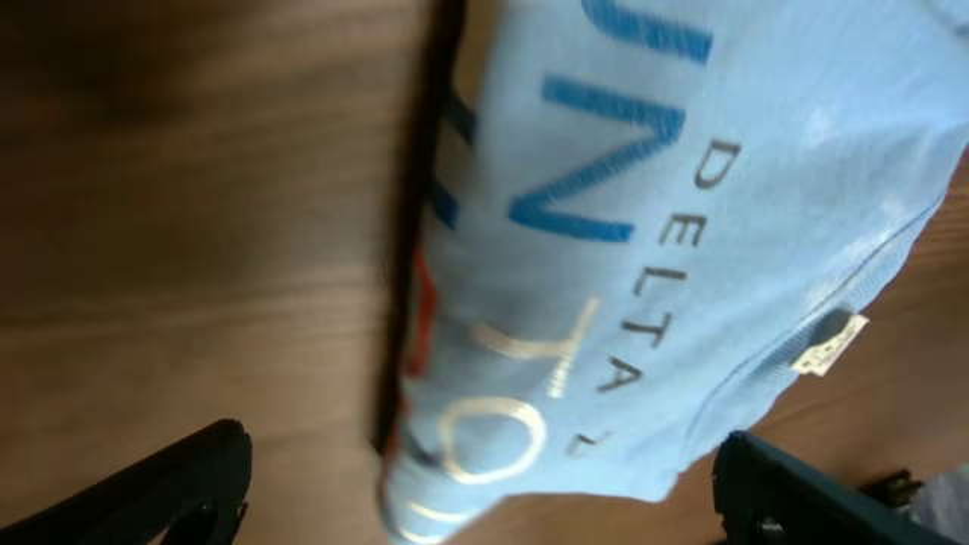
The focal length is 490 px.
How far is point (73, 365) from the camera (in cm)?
14.4
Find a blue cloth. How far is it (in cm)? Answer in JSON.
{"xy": [701, 149], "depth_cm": 11.1}
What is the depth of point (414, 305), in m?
0.141
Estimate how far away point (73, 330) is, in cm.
13.8
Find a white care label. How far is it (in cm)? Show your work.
Position in the image: (822, 355)
Edges: (805, 373), (862, 316)
Size in pixels = √((862 - 805)² + (373 - 316)²) = 81 px
Actual size ≈ 2.7 cm
Distance = focal length · actual size / size in pixels = 490 · 2.7 / 81 = 16.3 cm
